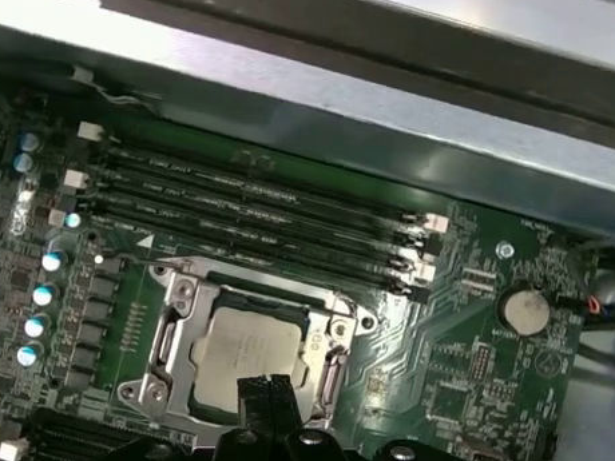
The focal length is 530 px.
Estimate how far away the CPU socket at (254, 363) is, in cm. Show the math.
Actual size ≈ 8.2 cm
Edges: (156, 339), (340, 385)
Apparent size = √((340 - 156)² + (385 - 339)²) = 190 px
Distance = focal length · actual size / apparent size = 530 · 8.2 / 190 = 22.9 cm
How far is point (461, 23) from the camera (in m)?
0.25
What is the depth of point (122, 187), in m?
0.23
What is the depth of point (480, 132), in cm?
8.5
